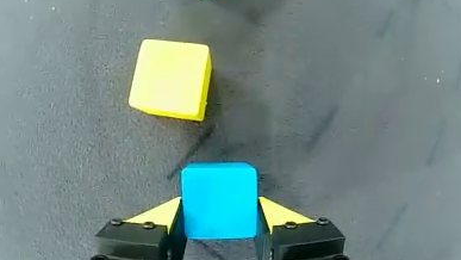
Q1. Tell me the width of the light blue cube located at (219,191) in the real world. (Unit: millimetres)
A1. 29 mm.

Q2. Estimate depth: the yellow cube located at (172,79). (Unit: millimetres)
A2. 98 mm.

